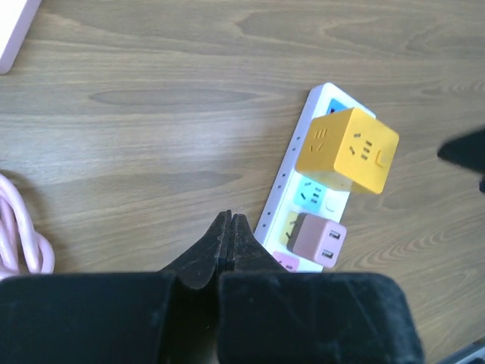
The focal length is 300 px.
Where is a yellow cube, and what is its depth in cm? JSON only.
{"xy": [347, 152], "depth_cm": 24.1}
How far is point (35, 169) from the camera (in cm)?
23.0
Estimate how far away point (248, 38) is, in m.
0.298
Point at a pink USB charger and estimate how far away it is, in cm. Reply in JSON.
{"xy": [17, 13], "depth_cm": 20.0}
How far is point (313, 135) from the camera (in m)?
0.283
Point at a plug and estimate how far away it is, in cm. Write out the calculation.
Pixel: (319, 242)
Opposite edges: (297, 232), (340, 248)
Span in pixels = √((340 - 297)² + (248 - 232)²) = 46 px
True span ≈ 4.1 cm
Depth = focal length × true span / span in pixels = 300 × 4.1 / 46 = 26.7 cm
